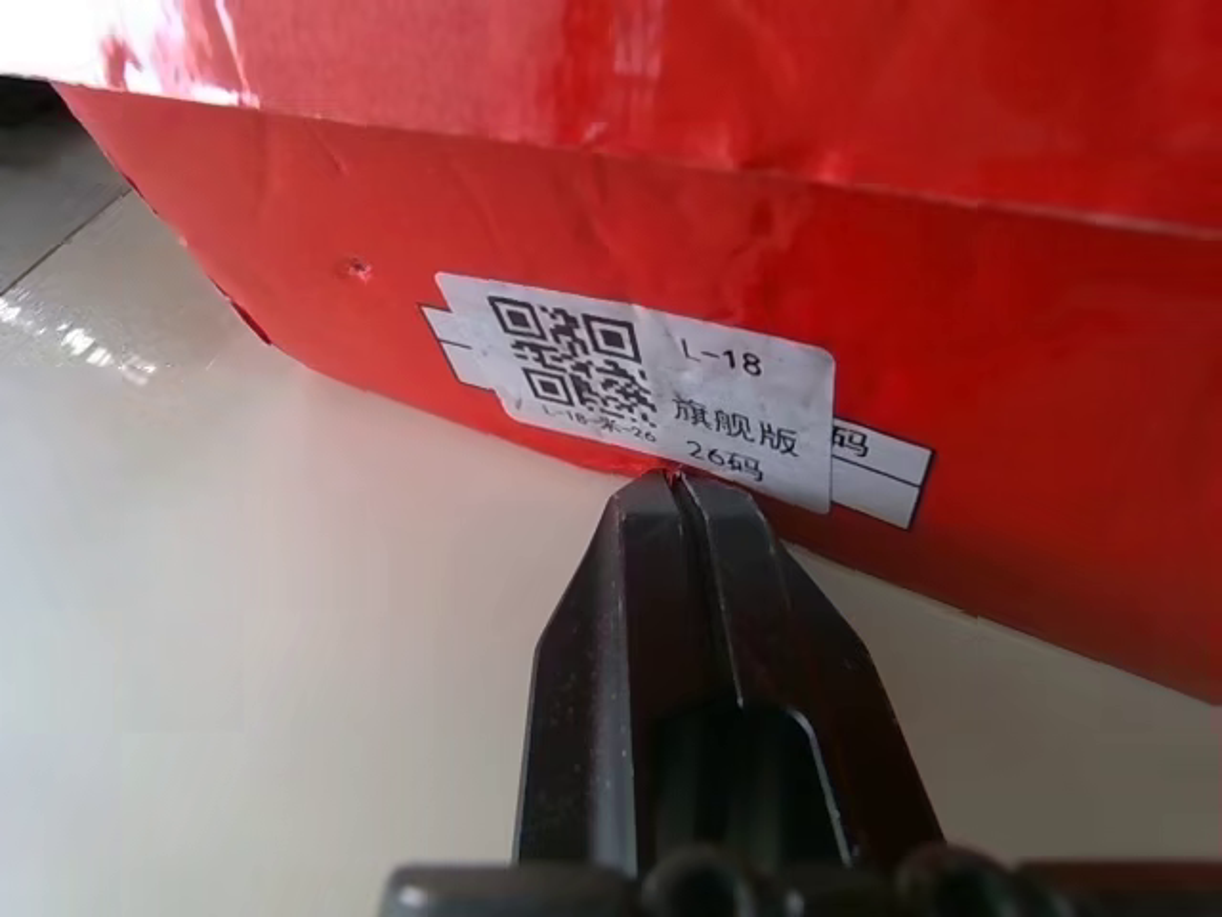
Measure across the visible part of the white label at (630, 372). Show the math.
Real size ≈ 4.8 cm
Edge pixels: (426, 310), (832, 434)
Size in pixels = √((832 − 426)² + (434 − 310)²) = 425 px
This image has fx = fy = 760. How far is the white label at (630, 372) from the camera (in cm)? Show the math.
Distance from the camera = focal length × real size ÷ size in pixels = 760 × 4.8 ÷ 425 = 8.6 cm
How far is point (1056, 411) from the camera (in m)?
0.061
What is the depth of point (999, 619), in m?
0.091
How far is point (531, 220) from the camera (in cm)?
6.8
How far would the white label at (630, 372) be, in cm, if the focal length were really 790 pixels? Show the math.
Distance from the camera = focal length × real size ÷ size in pixels = 790 × 4.8 ÷ 425 = 8.9 cm
